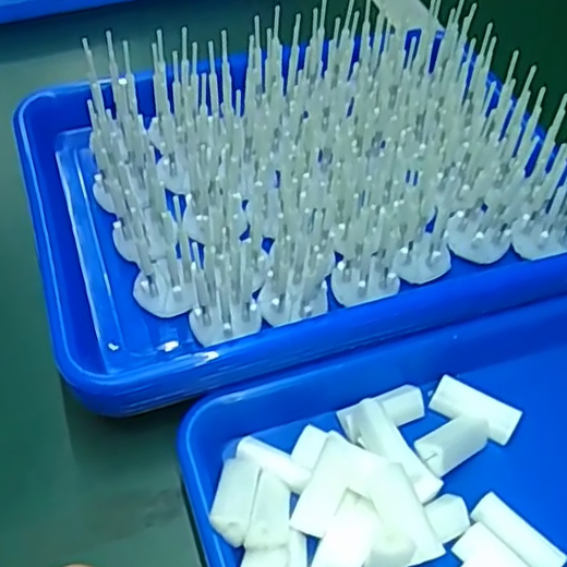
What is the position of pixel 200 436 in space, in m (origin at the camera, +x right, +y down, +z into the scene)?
(-0.043, 0.079, 0.342)

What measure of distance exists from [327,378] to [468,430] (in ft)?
0.261

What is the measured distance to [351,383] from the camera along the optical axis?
374 mm

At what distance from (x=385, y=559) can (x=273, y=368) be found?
116mm

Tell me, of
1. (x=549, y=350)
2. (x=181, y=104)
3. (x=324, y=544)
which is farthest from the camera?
(x=181, y=104)

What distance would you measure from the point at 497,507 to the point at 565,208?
0.603 ft

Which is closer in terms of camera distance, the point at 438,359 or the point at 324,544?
the point at 324,544

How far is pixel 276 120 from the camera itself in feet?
1.494

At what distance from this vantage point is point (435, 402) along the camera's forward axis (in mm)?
376

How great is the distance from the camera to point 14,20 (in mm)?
623

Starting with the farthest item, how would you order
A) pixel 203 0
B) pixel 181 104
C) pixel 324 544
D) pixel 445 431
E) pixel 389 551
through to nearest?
pixel 203 0 → pixel 181 104 → pixel 445 431 → pixel 324 544 → pixel 389 551

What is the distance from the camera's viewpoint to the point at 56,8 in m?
0.626

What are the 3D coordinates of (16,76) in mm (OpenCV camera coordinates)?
(-228, -175, 591)

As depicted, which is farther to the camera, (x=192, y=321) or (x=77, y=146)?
(x=77, y=146)

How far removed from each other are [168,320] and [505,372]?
0.199 metres

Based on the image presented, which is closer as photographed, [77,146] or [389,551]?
[389,551]

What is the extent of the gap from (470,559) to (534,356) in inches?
5.49

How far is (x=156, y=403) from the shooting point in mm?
349

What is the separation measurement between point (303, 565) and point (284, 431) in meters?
0.079

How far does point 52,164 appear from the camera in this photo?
49.3 centimetres

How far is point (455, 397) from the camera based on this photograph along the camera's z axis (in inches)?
14.67

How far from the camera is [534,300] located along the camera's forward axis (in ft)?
1.301

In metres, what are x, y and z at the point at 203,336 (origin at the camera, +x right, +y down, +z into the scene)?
(-0.044, 0.030, 0.372)
